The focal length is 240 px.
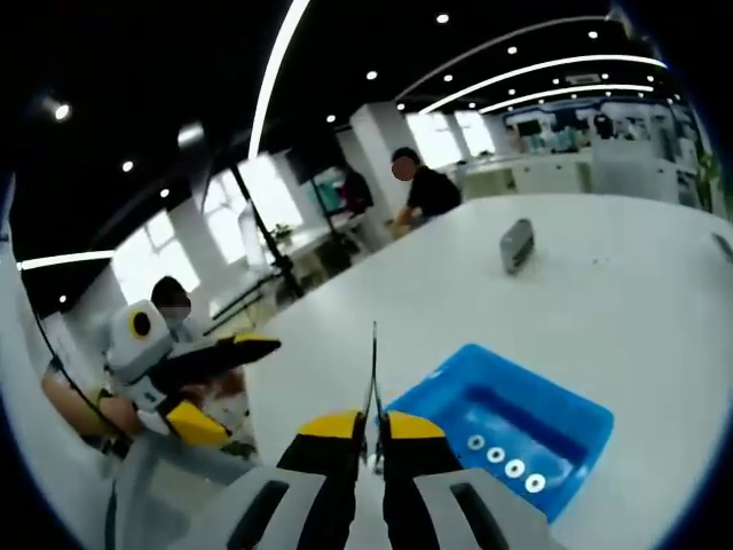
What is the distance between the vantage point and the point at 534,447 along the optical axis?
0.467 ft

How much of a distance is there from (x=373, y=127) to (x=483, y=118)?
3.952 metres

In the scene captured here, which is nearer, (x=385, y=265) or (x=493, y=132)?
(x=385, y=265)

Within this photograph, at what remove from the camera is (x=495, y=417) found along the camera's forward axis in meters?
0.190

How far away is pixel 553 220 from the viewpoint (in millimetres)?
513

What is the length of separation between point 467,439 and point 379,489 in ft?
0.315

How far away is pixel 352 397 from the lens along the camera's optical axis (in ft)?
0.994

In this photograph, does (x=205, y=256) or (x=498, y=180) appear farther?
(x=205, y=256)

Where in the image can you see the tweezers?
(373,366)

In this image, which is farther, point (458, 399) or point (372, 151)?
point (372, 151)

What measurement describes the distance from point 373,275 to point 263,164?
4.014m

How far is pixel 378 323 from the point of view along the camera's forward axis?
442 millimetres

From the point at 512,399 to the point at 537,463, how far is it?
73 millimetres

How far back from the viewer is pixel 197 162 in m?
0.561

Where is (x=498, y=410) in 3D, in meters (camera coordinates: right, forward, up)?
(0.127, 0.195, -0.117)

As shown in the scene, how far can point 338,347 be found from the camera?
42.3 cm

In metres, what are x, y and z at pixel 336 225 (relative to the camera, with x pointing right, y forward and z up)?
(-0.321, 2.250, 0.645)

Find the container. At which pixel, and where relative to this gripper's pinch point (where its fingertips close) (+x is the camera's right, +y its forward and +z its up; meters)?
[549, 402], offset (0.144, 0.019, -0.029)

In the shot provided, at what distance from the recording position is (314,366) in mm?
401
